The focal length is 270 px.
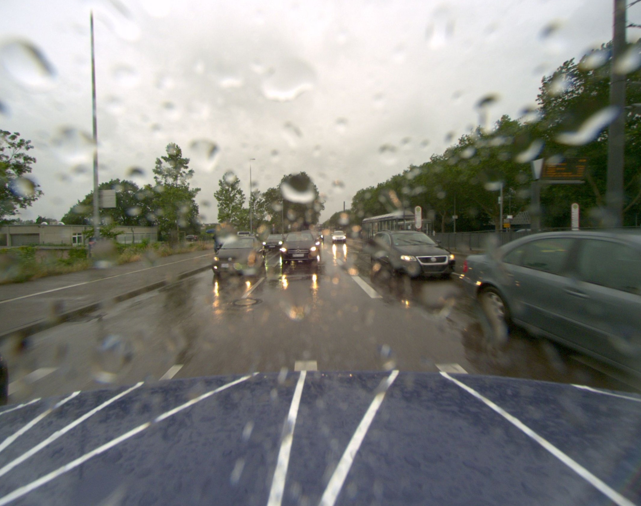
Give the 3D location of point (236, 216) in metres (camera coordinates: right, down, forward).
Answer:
(-9.97, -4.34, 31.28)

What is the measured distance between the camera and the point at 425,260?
25.9ft

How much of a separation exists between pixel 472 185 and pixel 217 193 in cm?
4011

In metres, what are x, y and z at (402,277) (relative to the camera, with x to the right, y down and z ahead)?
(2.38, 0.70, 8.15)

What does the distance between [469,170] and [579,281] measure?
5142 cm

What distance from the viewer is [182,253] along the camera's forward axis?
59.7ft

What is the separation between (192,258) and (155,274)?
17.8ft

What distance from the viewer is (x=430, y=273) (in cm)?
780

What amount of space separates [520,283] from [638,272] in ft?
3.68

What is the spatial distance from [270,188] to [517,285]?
7263 centimetres

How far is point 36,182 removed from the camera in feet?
97.8

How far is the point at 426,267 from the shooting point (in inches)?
308

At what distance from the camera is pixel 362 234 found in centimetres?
4274

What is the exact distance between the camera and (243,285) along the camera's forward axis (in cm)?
878

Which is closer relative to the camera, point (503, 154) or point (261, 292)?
point (261, 292)

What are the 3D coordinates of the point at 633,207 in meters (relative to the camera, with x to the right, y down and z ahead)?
(34.63, -5.14, 32.17)

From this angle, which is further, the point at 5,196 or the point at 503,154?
the point at 503,154

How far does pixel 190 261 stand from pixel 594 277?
15.3 m

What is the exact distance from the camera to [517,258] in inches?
151

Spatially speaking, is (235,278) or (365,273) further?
(365,273)

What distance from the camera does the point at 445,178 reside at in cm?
4665

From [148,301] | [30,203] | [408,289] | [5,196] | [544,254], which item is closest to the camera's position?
[544,254]

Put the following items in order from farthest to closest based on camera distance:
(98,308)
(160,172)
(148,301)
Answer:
(160,172) → (148,301) → (98,308)
